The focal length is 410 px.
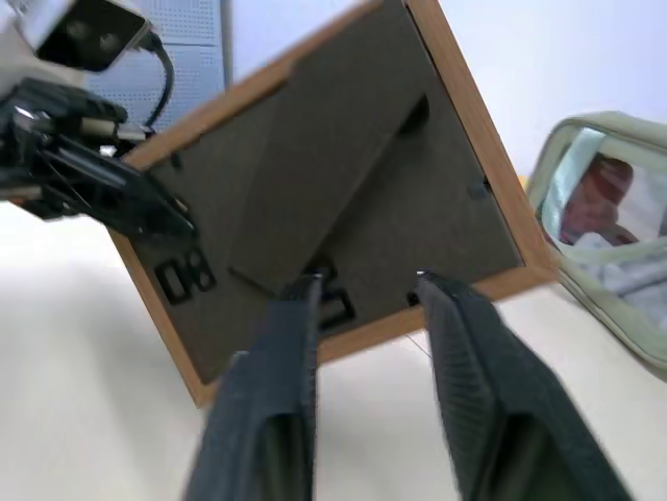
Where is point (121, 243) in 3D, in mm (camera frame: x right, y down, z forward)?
(-96, -3, 190)

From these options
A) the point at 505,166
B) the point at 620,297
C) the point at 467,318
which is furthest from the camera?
the point at 620,297

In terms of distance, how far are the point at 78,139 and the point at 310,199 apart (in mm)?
116

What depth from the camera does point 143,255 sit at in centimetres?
19.1

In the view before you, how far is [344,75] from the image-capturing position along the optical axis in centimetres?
15.3

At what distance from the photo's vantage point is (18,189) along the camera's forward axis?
0.174m

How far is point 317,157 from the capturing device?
0.159 metres

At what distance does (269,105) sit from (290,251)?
0.060m

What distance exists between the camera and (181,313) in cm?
19.3

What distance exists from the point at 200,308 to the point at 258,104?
0.094 m

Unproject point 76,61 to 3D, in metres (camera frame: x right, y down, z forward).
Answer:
(-0.119, -0.090, 0.192)

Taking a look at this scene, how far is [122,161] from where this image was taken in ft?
0.585

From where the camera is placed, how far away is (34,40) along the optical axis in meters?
0.174

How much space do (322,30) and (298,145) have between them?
1.76 inches

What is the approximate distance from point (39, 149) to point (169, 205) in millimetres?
58

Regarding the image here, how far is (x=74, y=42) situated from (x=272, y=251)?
132mm

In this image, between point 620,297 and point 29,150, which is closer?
point 29,150

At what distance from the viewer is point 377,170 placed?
15.8cm

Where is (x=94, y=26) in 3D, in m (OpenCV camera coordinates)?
(-0.107, -0.102, 0.184)

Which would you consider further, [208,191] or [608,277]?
[608,277]

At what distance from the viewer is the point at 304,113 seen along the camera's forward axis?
158 mm

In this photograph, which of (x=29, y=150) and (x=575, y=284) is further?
(x=575, y=284)

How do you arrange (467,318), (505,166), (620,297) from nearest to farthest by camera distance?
(467,318)
(505,166)
(620,297)
